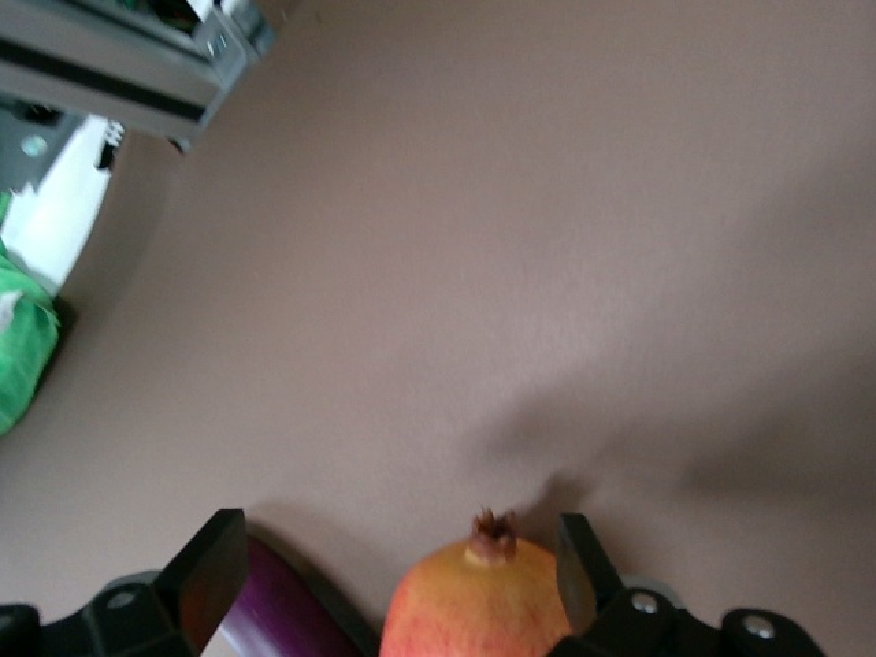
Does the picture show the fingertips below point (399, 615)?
No.
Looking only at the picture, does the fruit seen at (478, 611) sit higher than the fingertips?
No.
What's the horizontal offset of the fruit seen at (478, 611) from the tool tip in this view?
From here, 0.9 inches to the right.
